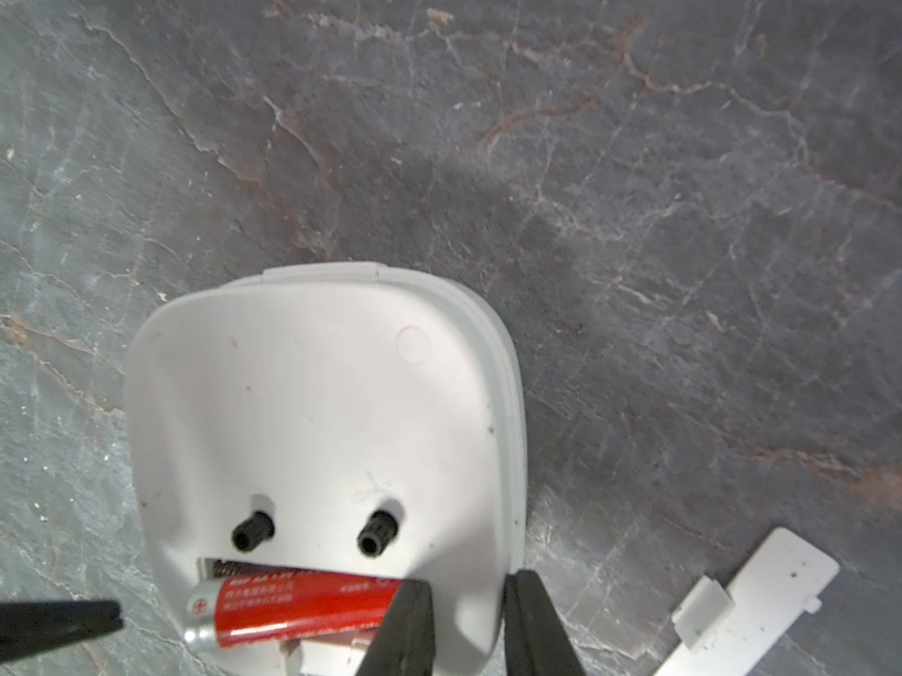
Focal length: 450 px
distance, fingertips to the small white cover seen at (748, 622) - 7.8cm
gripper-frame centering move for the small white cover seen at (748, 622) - right: 7.3cm, then down: 2.4cm
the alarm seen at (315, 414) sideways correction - left: 3.3cm
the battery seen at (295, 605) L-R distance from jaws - left: 3.7cm
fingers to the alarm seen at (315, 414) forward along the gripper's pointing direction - 1.7cm
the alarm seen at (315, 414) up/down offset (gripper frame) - up: 3.6cm
